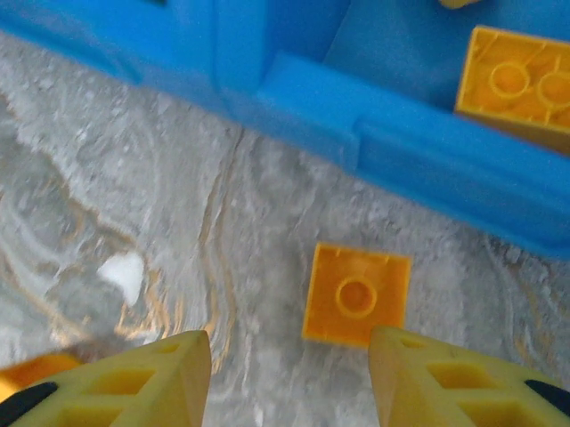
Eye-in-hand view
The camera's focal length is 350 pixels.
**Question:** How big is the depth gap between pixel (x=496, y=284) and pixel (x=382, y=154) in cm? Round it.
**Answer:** approx. 3 cm

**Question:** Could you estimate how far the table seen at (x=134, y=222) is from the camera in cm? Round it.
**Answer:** approx. 15 cm

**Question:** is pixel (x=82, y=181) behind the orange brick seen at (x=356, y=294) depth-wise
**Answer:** yep

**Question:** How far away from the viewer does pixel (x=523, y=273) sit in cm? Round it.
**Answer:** approx. 13 cm

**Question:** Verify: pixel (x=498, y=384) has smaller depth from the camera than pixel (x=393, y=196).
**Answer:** yep

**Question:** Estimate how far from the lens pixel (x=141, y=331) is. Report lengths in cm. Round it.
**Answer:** approx. 14 cm

